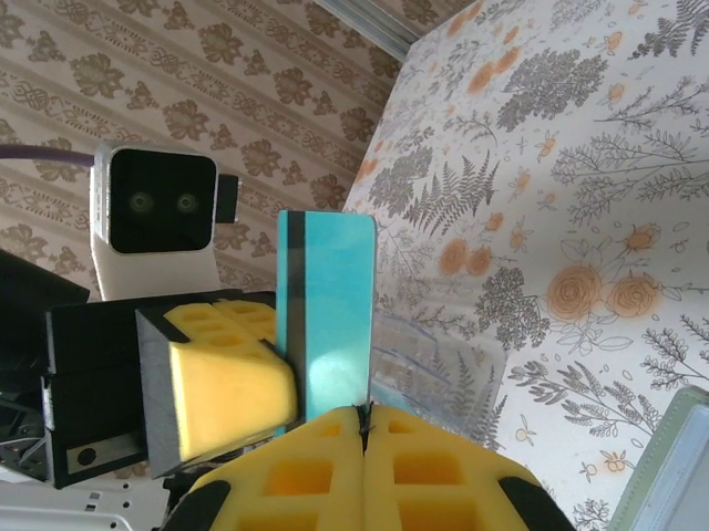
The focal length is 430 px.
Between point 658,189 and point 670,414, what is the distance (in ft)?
0.458

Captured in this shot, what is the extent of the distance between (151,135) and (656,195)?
68.1 cm

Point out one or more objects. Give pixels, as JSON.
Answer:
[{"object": "clear plastic tray", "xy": [443, 382]}]

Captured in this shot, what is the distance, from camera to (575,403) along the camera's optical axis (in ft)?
0.879

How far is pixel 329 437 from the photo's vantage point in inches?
3.02

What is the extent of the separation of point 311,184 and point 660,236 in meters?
0.617

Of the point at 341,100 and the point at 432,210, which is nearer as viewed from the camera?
the point at 432,210

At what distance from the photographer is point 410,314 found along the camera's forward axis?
460mm

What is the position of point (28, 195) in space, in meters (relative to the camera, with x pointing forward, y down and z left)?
(0.614, -0.101, 0.473)

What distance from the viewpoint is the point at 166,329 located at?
0.135 m

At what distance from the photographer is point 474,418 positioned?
33.2 centimetres

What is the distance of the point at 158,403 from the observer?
13.5 cm

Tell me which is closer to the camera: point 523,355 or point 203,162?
point 203,162

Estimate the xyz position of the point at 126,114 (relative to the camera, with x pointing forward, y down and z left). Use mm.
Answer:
(666, -235, 359)

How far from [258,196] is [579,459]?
0.641 m

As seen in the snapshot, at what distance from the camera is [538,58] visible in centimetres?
43.4

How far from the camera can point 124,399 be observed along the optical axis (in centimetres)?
16.2

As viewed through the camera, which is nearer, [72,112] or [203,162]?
[203,162]
